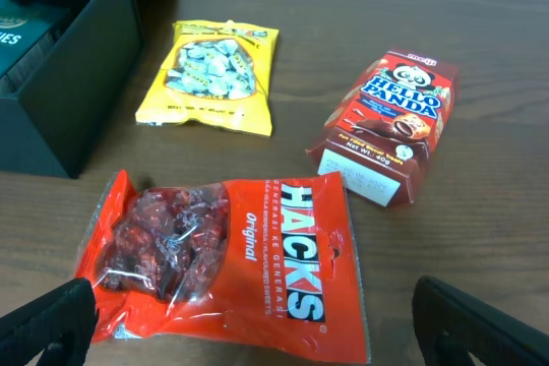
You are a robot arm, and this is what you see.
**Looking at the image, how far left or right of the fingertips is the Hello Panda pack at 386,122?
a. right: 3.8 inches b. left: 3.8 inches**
a. right: 3.8 inches

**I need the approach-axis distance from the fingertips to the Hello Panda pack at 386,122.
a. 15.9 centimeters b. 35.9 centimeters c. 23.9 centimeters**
a. 15.9 centimeters

